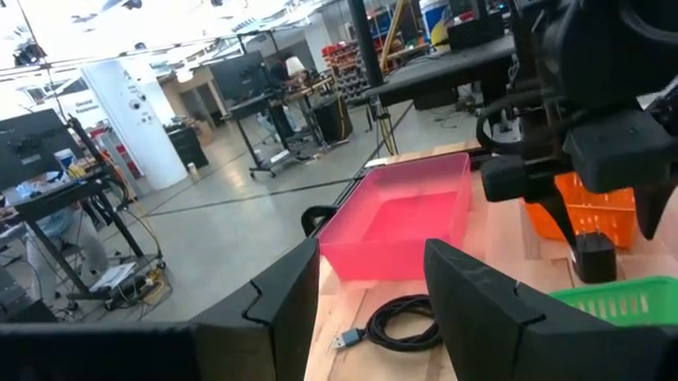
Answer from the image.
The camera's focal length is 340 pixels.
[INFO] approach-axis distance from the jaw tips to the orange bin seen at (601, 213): 23 cm.
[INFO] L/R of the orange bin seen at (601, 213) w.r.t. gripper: Right.
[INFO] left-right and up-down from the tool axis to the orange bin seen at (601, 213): Right by 26 cm; down by 9 cm.
